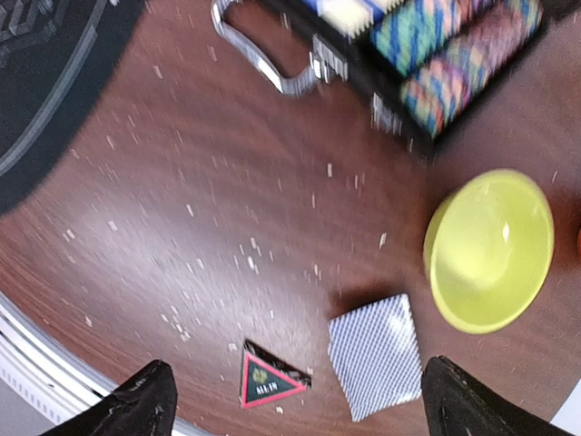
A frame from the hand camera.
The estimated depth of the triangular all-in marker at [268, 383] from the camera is 23.2 centimetres.
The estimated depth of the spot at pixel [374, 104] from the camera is 19.3 centimetres.
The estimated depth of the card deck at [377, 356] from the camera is 21.6 centimetres.
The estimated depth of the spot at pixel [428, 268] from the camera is 18.9 centimetres.
